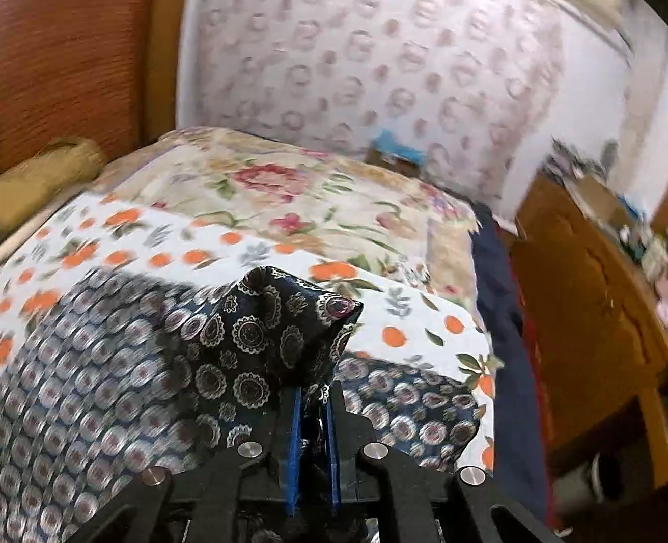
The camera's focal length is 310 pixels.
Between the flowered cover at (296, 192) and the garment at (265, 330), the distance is 78 cm.
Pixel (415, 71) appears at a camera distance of 147 cm.
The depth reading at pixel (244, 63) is 159 cm.
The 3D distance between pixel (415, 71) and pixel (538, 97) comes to 73 cm.
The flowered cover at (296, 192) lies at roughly 86 cm from the camera.
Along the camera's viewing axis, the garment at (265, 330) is 12 cm out.
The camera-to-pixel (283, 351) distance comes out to 12 cm.
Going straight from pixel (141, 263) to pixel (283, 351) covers 19 cm.
